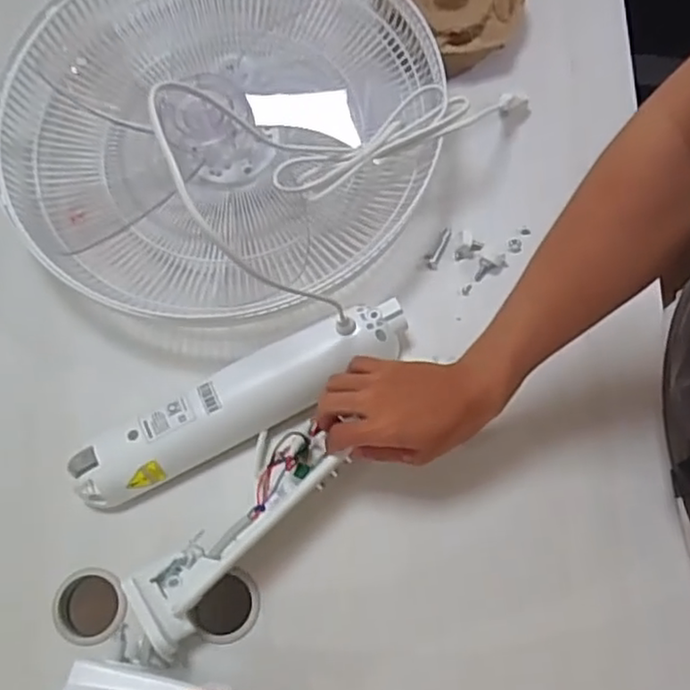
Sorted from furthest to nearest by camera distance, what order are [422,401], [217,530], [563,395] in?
[217,530] → [563,395] → [422,401]

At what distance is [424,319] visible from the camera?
27.09 inches

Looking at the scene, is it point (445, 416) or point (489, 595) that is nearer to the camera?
point (445, 416)

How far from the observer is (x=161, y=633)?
1.784 feet

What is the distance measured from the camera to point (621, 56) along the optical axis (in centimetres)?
81.1

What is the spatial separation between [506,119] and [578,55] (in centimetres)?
15.4

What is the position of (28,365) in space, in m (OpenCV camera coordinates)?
(-0.336, 0.027, 0.732)

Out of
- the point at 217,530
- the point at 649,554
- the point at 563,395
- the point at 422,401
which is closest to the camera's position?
the point at 422,401

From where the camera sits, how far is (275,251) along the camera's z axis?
684 mm

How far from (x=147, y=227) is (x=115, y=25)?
246mm

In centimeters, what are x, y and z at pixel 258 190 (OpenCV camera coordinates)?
(-8.9, -15.6, 72.8)

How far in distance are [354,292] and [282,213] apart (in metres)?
0.110

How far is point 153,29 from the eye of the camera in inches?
31.85

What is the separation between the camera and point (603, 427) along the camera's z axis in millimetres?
646

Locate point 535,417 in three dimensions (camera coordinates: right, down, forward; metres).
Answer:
(0.192, 0.075, 0.662)

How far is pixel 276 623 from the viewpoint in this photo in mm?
587

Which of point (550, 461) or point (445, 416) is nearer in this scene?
point (445, 416)

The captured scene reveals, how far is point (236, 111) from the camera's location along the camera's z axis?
2.299 feet

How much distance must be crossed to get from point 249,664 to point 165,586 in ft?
0.345

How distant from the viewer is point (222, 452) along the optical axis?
62.9 cm

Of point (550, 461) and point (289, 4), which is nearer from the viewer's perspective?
point (550, 461)

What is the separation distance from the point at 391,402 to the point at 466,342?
0.568 feet

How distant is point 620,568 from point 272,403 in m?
0.364
